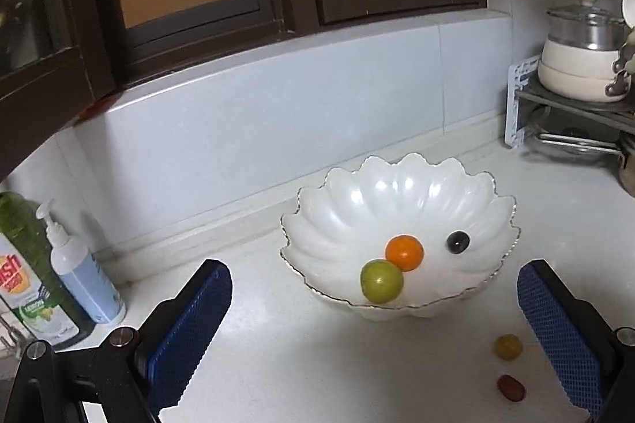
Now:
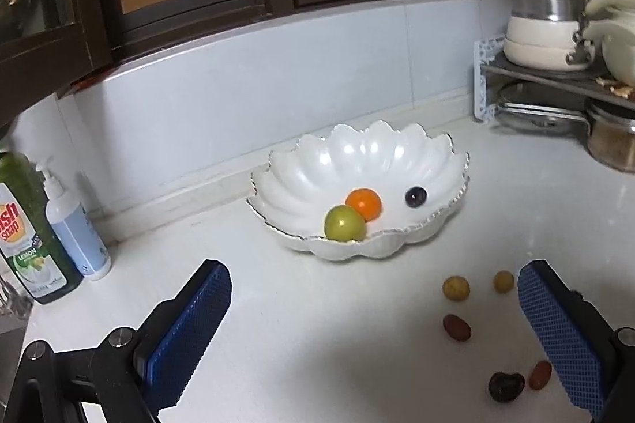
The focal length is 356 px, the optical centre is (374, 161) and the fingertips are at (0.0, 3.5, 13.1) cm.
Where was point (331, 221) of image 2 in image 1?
[368, 277]
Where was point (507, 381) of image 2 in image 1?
out of view
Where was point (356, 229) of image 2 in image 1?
[394, 284]
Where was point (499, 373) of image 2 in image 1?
out of view
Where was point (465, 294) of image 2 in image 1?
[518, 353]
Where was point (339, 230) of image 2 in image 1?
[377, 288]
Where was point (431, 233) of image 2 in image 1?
[481, 289]
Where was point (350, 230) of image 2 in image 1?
[389, 287]
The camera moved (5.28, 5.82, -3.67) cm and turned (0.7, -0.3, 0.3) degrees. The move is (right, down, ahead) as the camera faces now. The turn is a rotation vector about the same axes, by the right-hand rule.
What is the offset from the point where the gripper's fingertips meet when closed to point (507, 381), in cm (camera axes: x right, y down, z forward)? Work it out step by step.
Match in image 1: out of view, so can't triangulate
Estimated depth ≈ 22.2 cm
Right of the camera ≈ 10.3 cm
Down from the camera ≈ 16.9 cm
From the fingertips = (right, down, depth) − fingertips = (10.3, 16.9, 22.2) − (0.0, 3.5, 13.1) = (10.3, 13.4, 9.1) cm
Between the fingers? no
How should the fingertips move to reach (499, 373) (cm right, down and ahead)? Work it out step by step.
Match in image 1: out of view, so can't triangulate
Estimated depth ≈ 23.2 cm
Right of the camera ≈ 9.8 cm
Down from the camera ≈ 16.7 cm
From the fingertips = (right, down, depth) − fingertips = (9.8, 16.7, 23.2) − (0.0, 3.5, 13.1) = (9.8, 13.2, 10.1) cm
Between the fingers? no
